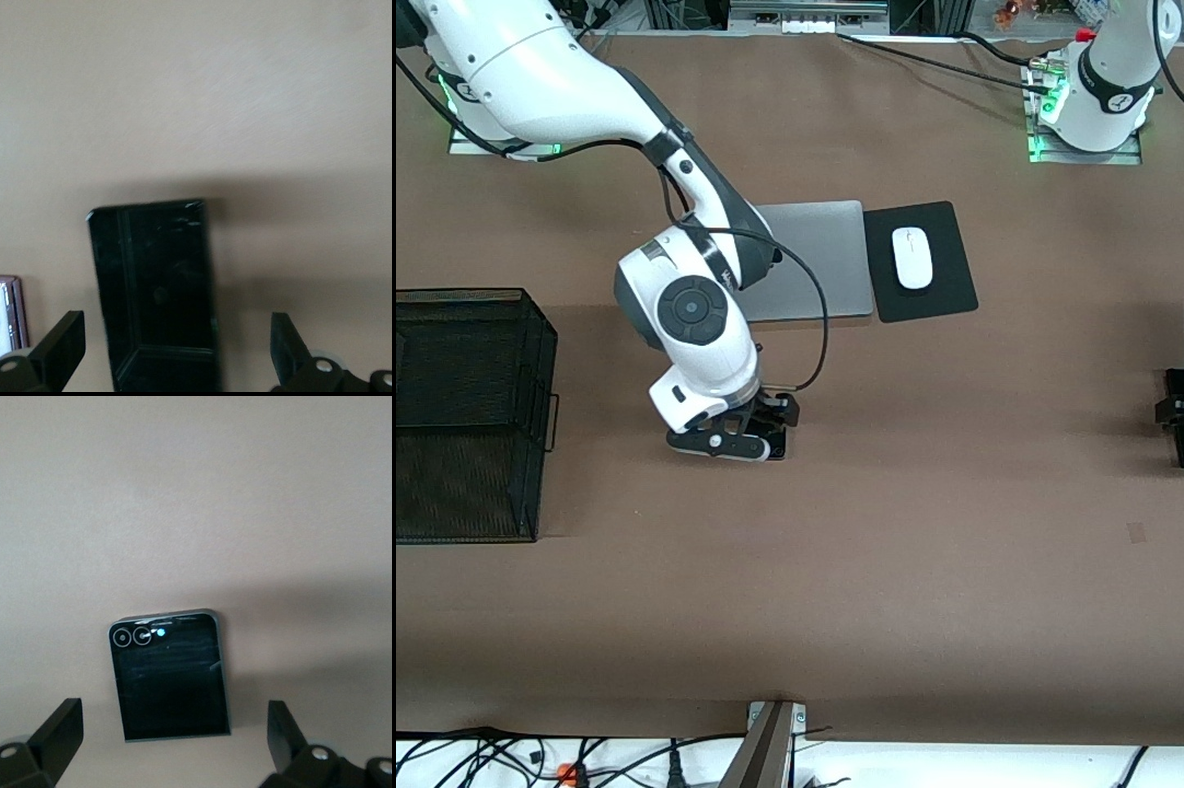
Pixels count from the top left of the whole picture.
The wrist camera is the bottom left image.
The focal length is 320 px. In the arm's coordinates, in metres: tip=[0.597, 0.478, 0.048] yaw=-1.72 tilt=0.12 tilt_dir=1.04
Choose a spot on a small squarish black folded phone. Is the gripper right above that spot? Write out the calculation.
Small squarish black folded phone: at (171, 674)
Going straight down, the gripper lands at: (189, 679)
Gap right in the picture ~ -0.012 m
Gap up in the picture ~ 0.002 m
Picture right, in the arm's axes = (cos(yaw), sin(yaw)) = (cos(-1.72), sin(-1.72)) = (-0.149, -0.989)
Picture up, in the arm's axes = (-sin(yaw), cos(yaw)) = (0.989, -0.149)
Move = gap right * picture right + gap up * picture up = -0.012 * (-0.149, -0.989) + 0.002 * (0.989, -0.149) = (0.004, 0.012) m
Target = tip + move = (0.597, 0.478) + (0.004, 0.012) = (0.601, 0.490) m
Length of the move = sqrt(0.004**2 + 0.012**2) = 0.013 m
Lined up (within 0.02 m)? 0.013 < 0.02, so yes
